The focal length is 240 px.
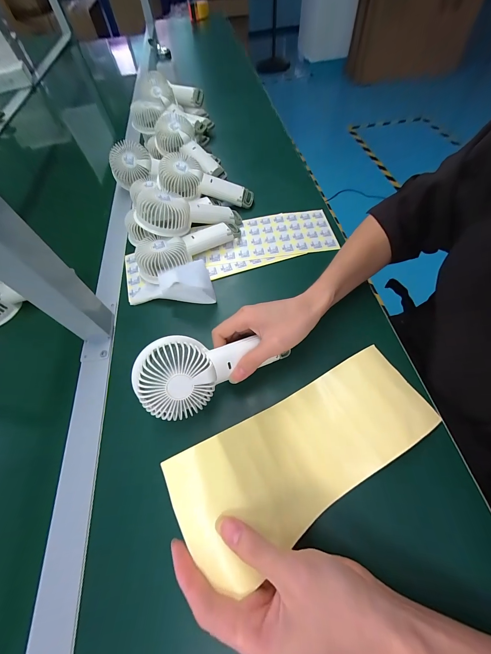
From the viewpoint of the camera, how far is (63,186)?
111.3 centimetres

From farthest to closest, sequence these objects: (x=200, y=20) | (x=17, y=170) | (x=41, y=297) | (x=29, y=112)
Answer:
1. (x=200, y=20)
2. (x=29, y=112)
3. (x=17, y=170)
4. (x=41, y=297)

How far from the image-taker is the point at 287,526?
0.725 feet

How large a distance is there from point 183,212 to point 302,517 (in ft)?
1.45

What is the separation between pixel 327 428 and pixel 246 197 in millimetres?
433

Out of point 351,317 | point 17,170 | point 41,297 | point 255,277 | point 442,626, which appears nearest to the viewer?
point 442,626

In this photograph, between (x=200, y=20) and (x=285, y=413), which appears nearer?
(x=285, y=413)

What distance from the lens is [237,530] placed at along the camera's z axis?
0.19 meters

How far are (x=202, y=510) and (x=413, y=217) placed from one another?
1.260 feet

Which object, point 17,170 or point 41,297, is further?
point 17,170

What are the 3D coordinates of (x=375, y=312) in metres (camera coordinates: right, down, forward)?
(0.189, -0.022, 0.351)

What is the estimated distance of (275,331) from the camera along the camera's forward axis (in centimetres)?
26.2

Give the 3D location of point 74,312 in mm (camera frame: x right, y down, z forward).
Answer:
(-212, -18, 300)

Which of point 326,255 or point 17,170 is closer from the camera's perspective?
point 326,255

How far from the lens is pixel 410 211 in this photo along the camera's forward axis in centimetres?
29.4

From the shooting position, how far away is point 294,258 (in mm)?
420

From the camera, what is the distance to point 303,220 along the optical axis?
1.514 ft

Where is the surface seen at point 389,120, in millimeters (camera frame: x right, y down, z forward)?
(1084, -1559, 1829)

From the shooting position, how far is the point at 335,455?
26.6cm

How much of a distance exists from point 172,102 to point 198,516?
0.85 meters

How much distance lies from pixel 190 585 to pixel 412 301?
524mm

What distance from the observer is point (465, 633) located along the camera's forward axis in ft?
0.58
